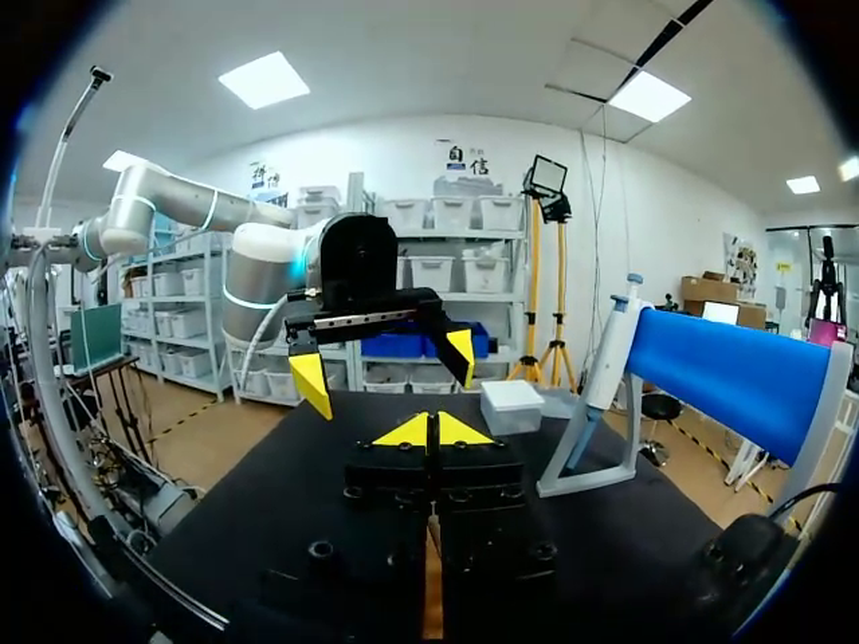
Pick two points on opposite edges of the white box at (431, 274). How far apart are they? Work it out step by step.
True size ≈ 24.5 cm
Edge pixels: (412, 274), (450, 274)
Size in pixels = 450 − 412 = 38 px
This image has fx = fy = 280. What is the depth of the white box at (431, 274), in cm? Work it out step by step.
Depth = focal length × true size ÷ size in pixels = 280 × 24.5 ÷ 38 = 180.5 cm
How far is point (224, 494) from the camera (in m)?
0.259
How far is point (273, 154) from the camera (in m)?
2.225
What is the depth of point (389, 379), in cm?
219.3
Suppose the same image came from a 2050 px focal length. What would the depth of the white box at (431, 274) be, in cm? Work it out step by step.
Depth = focal length × true size ÷ size in pixels = 2050 × 24.5 ÷ 38 = 1321.7 cm
